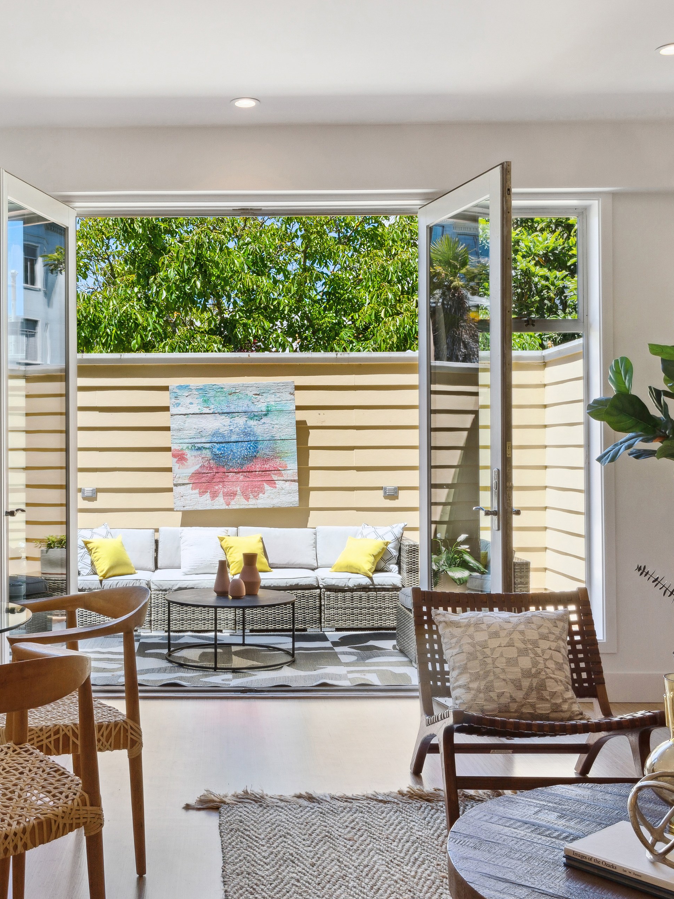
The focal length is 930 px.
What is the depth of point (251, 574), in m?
5.605
